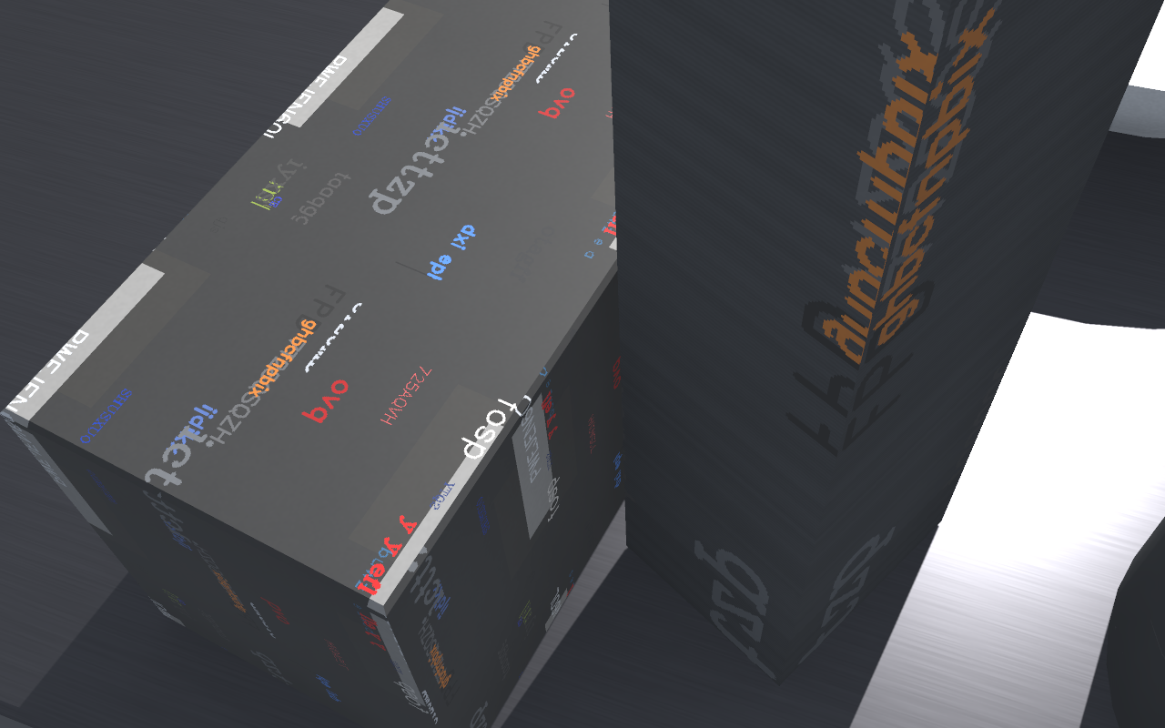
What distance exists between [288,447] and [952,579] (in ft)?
0.417

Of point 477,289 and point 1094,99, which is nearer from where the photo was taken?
point 1094,99

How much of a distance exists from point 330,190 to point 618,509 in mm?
85

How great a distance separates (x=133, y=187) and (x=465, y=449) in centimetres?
16.7

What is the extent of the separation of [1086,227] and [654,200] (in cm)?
16.4

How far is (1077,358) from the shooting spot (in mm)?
251

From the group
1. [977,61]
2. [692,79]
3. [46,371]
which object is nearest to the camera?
[977,61]

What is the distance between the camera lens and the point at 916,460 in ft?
0.597

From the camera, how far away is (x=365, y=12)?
1.061 feet

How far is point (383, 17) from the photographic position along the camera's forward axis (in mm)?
212

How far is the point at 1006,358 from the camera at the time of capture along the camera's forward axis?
183 millimetres

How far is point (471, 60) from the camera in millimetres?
205

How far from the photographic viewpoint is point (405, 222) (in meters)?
0.185

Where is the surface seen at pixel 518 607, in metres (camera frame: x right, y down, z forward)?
(-0.010, 0.040, 0.199)

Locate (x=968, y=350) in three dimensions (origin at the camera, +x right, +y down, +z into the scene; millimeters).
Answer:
(52, -2, 164)

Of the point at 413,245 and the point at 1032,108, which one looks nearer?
the point at 1032,108

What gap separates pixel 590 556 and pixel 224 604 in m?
0.069

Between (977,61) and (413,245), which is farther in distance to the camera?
(413,245)

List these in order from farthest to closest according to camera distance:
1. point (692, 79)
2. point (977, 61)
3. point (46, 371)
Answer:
point (46, 371) > point (692, 79) > point (977, 61)

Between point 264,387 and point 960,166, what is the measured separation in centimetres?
9.8

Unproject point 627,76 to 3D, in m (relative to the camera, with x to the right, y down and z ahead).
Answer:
(0.005, -0.031, 0.132)

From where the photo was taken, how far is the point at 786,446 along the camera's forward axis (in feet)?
0.513

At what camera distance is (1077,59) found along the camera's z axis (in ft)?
0.400
